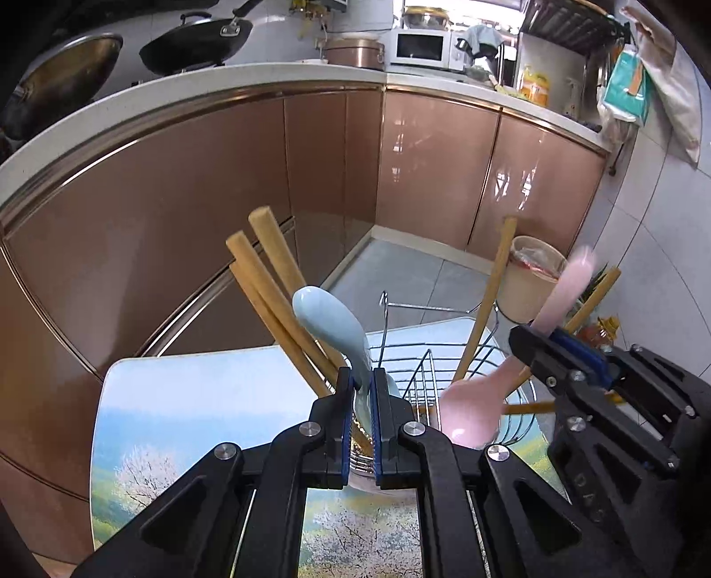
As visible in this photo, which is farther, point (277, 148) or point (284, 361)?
point (277, 148)

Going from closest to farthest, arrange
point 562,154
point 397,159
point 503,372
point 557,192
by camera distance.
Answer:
point 503,372 < point 562,154 < point 557,192 < point 397,159

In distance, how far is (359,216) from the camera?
41.84 inches

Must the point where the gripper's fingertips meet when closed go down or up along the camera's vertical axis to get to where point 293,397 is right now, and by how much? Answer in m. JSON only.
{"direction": "down", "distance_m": 0.072}

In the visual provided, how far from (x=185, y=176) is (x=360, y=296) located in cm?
79.4

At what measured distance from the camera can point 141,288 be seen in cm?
32.1

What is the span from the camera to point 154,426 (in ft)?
0.779

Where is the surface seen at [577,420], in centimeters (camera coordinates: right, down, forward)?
(7.2, 3.9, 6.4)

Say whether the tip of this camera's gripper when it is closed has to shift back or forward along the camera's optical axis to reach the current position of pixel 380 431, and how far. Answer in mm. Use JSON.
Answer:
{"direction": "back", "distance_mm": 52}

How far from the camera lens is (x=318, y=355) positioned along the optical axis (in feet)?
0.458

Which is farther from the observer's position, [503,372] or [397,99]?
[397,99]

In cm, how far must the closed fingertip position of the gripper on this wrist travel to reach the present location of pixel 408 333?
24.3

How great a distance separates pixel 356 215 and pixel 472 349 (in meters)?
0.932

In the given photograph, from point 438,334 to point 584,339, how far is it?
633 millimetres

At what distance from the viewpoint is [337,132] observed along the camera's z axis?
2.214ft

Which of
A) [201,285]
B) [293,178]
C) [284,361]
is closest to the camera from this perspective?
[284,361]

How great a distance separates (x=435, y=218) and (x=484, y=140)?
0.407 meters

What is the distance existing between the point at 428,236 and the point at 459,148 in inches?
17.09

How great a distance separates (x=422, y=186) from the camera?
1.035 metres

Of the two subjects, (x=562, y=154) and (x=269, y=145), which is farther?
(x=562, y=154)

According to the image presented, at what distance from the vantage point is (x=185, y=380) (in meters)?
0.288

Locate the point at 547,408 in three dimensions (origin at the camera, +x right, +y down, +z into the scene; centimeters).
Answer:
(11.3, 6.4, 12.8)

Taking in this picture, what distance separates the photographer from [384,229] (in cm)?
126.3

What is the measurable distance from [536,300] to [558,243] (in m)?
0.295

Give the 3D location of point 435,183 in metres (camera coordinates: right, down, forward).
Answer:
(0.298, -0.479, 1.003)

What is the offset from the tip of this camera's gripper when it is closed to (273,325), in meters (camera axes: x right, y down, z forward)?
(-0.041, -0.024, -0.005)

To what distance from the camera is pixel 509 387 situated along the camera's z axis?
0.155 meters
